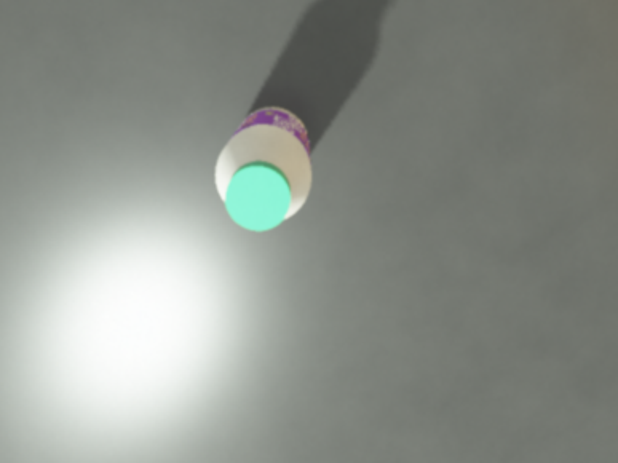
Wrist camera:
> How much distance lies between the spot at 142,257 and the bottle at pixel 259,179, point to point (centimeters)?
19.9 cm.
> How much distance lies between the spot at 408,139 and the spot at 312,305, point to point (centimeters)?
14.6 cm.
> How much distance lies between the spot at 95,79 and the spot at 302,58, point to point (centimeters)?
13.9 cm.
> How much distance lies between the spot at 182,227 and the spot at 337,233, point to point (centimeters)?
11.6 cm.
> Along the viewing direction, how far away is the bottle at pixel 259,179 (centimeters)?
24.4 cm.
